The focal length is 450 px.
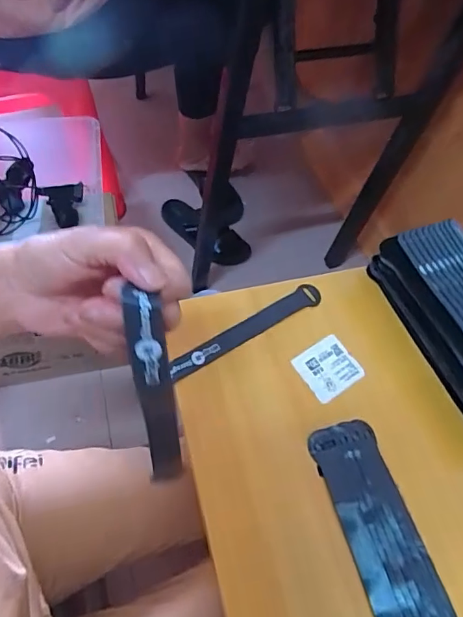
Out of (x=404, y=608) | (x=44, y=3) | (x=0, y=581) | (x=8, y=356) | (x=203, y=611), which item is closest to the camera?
(x=0, y=581)

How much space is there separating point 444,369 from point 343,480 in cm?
15.2

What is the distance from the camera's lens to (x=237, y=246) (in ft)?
3.652

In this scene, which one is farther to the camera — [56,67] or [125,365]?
[125,365]

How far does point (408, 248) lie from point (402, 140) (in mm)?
427

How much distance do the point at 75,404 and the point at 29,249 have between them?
0.752m

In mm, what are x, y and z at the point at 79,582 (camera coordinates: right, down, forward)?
(-154, 257, 495)

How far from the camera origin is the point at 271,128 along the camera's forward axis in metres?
0.685

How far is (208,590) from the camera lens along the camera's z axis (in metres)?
0.474

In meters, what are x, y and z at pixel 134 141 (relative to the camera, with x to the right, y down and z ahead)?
(-0.360, -0.617, 1.534)

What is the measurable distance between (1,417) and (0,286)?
74.7cm

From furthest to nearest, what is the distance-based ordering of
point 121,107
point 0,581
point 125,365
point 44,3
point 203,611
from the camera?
point 121,107 > point 125,365 > point 44,3 > point 203,611 > point 0,581

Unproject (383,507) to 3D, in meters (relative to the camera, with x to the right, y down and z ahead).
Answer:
(0.122, 0.157, 0.441)

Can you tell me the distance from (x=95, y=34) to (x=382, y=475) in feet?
2.350

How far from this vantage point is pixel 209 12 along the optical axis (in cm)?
62.0

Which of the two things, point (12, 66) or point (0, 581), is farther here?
point (12, 66)

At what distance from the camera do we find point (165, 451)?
1.062 feet

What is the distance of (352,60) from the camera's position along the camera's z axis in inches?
26.19

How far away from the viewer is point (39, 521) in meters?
0.472

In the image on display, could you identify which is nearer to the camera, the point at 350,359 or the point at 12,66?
the point at 350,359

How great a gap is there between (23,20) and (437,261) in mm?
687

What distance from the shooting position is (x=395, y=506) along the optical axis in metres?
0.445

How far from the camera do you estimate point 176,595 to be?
1.578 ft
